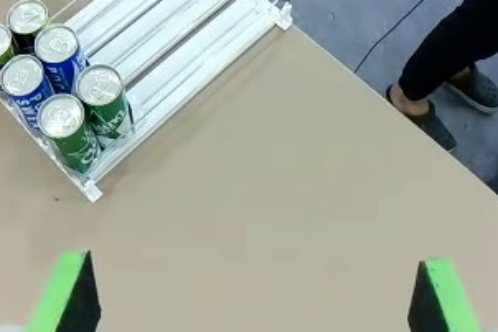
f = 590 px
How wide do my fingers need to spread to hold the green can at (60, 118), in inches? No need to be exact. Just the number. 2
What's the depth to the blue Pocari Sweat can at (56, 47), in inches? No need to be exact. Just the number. 26
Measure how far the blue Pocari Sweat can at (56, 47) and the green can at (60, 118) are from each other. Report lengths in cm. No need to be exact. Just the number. 9
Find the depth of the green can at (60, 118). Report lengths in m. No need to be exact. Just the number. 0.62
